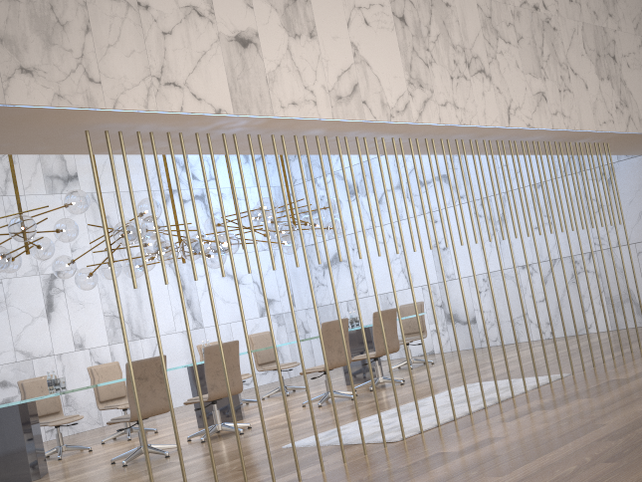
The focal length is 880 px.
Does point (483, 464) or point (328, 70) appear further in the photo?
point (328, 70)

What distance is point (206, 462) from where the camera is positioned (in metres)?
7.70

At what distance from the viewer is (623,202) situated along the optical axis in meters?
13.4

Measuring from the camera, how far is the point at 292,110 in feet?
20.6

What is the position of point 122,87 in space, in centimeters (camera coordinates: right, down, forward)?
(-117, -91, 524)

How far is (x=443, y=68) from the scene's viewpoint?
7825mm

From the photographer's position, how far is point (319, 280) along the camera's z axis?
17.7 m

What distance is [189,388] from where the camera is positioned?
49.4ft

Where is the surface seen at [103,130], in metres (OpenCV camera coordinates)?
(-1.38, -0.70, 5.61)

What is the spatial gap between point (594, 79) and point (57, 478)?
7.17 meters

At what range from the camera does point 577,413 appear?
6.63 m

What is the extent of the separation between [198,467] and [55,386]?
2596 millimetres

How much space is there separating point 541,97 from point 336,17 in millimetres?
3055

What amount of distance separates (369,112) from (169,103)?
6.45 ft

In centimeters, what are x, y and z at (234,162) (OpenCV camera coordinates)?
(-165, -148, 1689)

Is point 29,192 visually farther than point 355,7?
Yes

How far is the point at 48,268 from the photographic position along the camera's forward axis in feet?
44.5

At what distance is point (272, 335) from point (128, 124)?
1.71 meters

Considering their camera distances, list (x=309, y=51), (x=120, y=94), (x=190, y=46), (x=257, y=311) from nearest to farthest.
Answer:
(x=120, y=94)
(x=190, y=46)
(x=309, y=51)
(x=257, y=311)

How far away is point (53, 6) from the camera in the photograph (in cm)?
501

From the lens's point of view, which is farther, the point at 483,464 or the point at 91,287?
the point at 91,287

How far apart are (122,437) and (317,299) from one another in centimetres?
701

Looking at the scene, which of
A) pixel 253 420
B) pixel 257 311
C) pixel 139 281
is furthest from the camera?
pixel 257 311
